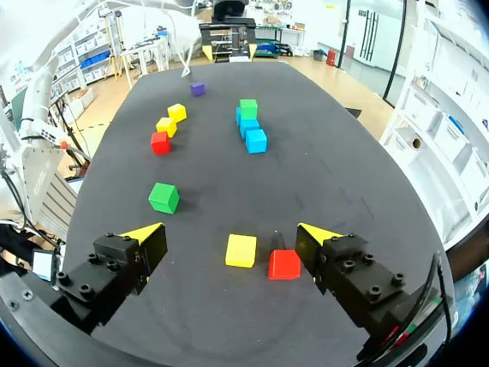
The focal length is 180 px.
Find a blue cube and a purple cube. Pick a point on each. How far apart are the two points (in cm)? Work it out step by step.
Blue cube: pixel (255, 138), depth ≈ 30.3 cm
Purple cube: pixel (199, 87), depth ≈ 47.1 cm
Offset in the image plane ≈ 21.9 cm
Depth offset = 47.1 - 30.3 = 16.8 cm
Total distance = sqrt(offset in the image plane^2 + depth offset^2) = sqrt(21.9^2 + 16.8^2) = 27.6 cm
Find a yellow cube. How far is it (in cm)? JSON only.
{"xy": [242, 246], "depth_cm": 17.7}
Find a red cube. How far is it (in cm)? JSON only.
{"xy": [284, 267], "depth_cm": 16.0}
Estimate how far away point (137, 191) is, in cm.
25.7
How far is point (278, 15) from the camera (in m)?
3.207
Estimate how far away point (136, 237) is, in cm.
7.6
